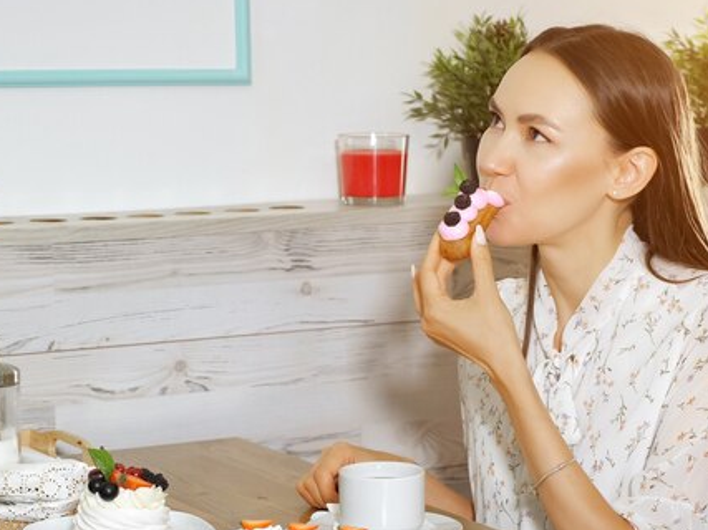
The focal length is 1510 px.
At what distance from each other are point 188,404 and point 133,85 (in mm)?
525

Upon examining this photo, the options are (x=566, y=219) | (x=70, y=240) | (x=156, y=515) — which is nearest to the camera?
(x=156, y=515)

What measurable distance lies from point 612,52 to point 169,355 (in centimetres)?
92

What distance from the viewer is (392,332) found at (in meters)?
2.62

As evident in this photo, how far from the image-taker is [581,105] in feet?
6.10

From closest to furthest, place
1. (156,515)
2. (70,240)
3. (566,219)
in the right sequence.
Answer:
(156,515), (566,219), (70,240)

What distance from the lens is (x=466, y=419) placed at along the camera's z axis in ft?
7.06

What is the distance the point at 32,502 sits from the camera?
1695 millimetres

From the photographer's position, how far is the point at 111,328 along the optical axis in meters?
2.37

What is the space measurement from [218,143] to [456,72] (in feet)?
1.44

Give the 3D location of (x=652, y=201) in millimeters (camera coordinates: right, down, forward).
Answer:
(382, -82, 1936)

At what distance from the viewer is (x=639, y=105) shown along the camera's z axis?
1.87m

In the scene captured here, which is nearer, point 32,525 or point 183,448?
point 32,525

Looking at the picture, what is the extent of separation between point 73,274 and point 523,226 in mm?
780

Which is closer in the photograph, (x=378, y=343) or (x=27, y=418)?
(x=27, y=418)

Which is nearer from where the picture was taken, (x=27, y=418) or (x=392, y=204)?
(x=27, y=418)

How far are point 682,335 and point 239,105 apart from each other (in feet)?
3.18

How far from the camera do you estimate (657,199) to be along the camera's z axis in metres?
1.93

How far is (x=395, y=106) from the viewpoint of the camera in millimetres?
2664

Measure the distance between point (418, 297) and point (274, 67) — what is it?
788 millimetres

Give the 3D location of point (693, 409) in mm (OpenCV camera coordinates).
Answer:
(391, 167, 1739)

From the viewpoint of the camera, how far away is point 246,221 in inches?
95.2

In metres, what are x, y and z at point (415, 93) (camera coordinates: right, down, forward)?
(0.11, -0.30, 2.66)
